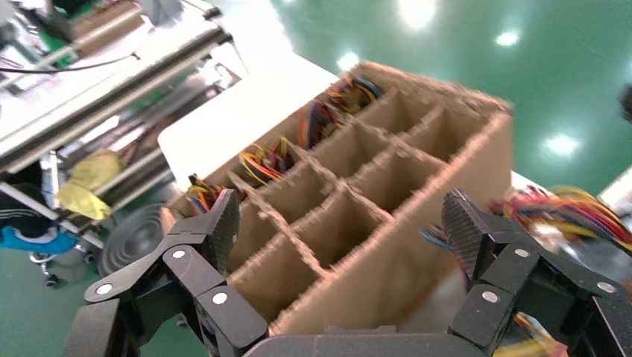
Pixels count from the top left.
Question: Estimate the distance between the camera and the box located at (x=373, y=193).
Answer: approx. 0.43 m

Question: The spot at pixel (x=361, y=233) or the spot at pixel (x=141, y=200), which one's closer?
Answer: the spot at pixel (x=361, y=233)

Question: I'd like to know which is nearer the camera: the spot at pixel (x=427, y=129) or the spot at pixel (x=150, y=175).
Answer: the spot at pixel (x=427, y=129)

